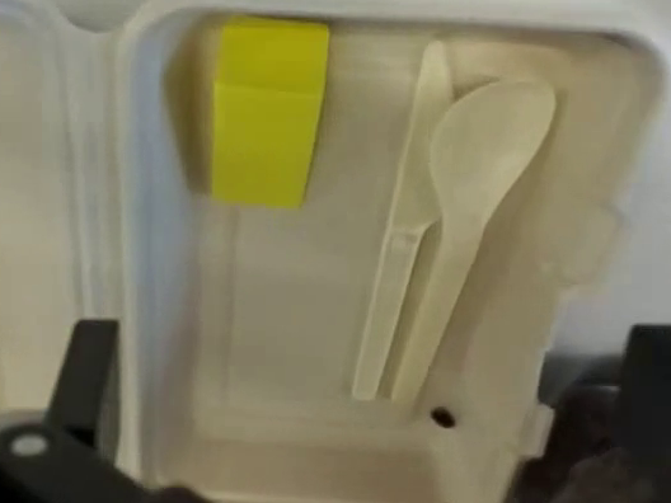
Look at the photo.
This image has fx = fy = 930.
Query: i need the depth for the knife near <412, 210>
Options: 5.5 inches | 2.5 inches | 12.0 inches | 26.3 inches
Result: 12.0 inches
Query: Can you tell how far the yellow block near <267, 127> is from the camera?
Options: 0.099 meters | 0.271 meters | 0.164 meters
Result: 0.271 meters
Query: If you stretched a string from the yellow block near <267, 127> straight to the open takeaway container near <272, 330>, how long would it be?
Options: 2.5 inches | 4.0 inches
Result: 4.0 inches
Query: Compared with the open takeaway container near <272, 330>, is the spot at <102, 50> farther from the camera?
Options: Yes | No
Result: No
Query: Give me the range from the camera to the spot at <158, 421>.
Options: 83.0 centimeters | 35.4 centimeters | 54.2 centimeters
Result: 35.4 centimeters
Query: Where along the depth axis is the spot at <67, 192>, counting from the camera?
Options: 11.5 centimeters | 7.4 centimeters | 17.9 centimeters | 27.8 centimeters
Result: 27.8 centimeters
